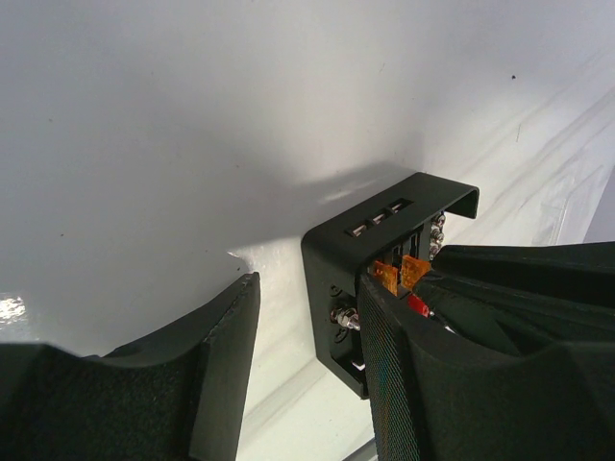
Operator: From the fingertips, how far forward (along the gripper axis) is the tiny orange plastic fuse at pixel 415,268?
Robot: 1.2 cm
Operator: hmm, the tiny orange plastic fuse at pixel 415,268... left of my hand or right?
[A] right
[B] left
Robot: [A]
